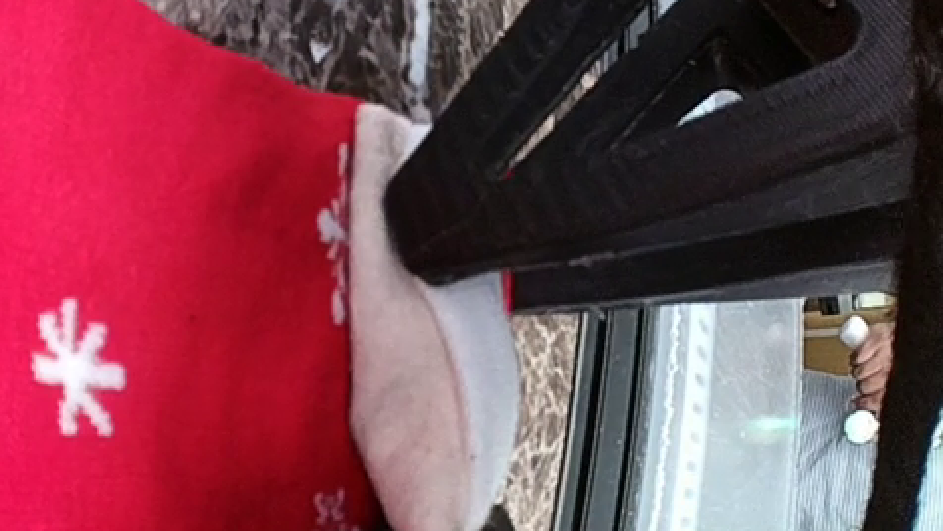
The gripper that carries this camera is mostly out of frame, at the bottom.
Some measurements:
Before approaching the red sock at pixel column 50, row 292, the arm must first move 1.4 in to the left and 2.1 in up.
